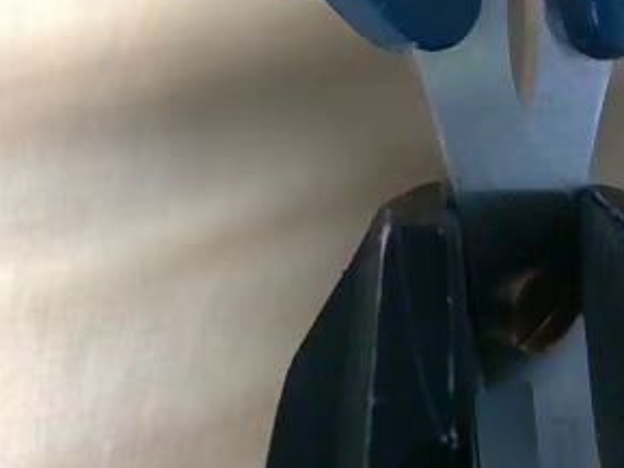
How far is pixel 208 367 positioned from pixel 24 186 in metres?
0.033

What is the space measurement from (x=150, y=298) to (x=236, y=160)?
21 millimetres

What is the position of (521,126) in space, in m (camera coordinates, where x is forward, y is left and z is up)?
(0.090, -0.023, 0.012)

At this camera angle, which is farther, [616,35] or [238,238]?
[238,238]

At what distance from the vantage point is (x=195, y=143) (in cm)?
11.7

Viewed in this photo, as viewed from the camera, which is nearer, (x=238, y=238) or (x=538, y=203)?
(x=538, y=203)

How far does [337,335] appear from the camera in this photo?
0.075m

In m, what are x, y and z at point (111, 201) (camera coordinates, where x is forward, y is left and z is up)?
(0.116, 0.026, 0.005)

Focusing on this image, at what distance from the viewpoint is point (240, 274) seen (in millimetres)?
117

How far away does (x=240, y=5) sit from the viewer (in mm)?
117

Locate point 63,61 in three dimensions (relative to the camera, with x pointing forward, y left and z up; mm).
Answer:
(116, 33, 23)

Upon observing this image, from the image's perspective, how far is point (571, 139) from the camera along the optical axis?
0.300 feet

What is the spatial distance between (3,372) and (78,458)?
0.015 m

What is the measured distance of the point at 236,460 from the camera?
116mm

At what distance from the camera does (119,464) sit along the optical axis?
0.116m

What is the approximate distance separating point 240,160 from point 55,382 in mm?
37

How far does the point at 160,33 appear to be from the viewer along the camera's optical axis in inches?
4.58

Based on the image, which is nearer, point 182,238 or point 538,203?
point 538,203

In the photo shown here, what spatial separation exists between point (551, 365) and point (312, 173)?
0.041 metres

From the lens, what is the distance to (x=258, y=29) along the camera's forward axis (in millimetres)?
117
